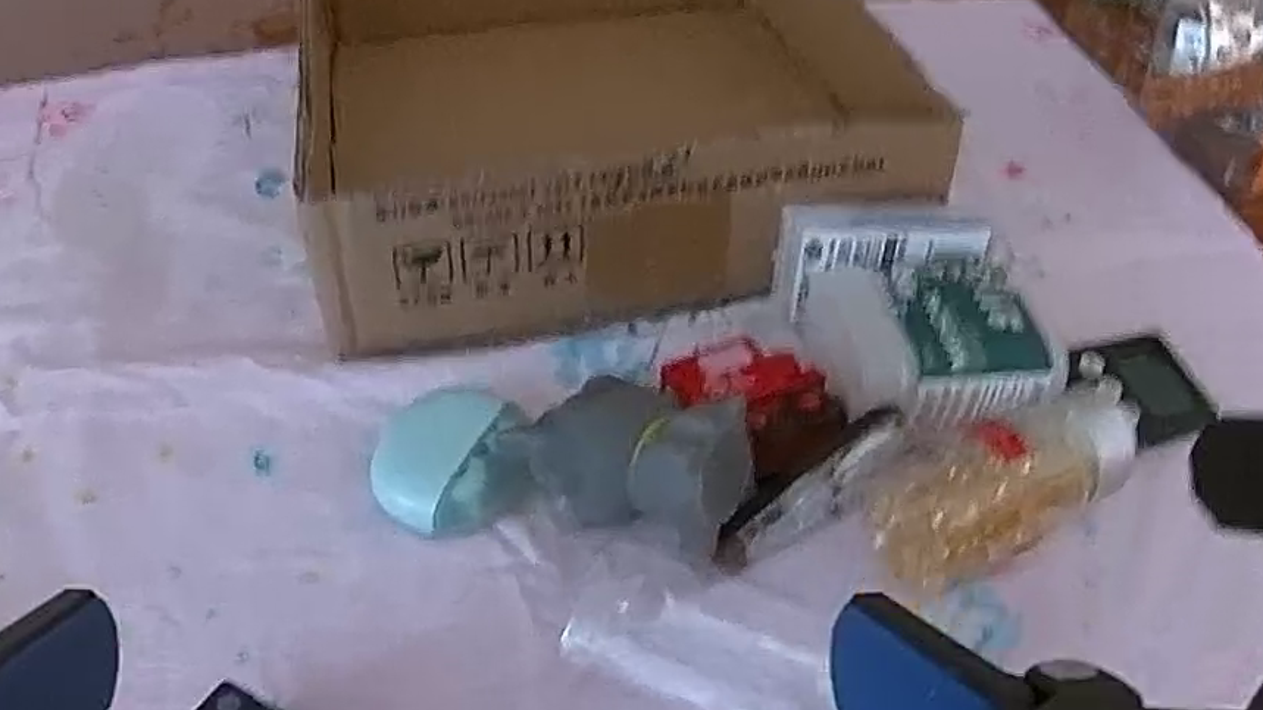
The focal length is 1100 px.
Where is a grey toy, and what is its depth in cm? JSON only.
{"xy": [615, 453], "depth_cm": 32.8}
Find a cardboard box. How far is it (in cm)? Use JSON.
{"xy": [565, 121], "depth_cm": 51.5}
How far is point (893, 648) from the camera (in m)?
0.118
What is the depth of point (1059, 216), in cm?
45.7
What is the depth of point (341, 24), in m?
0.571
